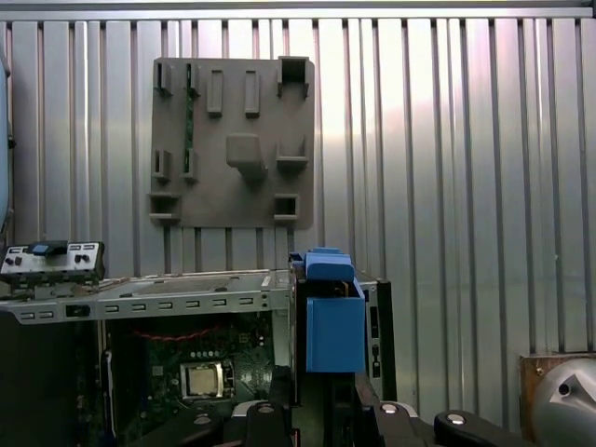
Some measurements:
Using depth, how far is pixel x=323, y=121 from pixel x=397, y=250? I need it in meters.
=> roughly 0.195 meters
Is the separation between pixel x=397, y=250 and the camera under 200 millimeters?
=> no
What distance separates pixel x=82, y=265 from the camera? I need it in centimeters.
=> Depth: 33.6 centimeters.
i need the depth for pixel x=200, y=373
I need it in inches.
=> Pixel x=200, y=373 sits about 17.6 inches away.
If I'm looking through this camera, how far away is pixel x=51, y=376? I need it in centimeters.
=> Roughly 40.4 centimeters from the viewpoint.
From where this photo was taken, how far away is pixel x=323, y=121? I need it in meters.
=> Maybe 0.482 meters.
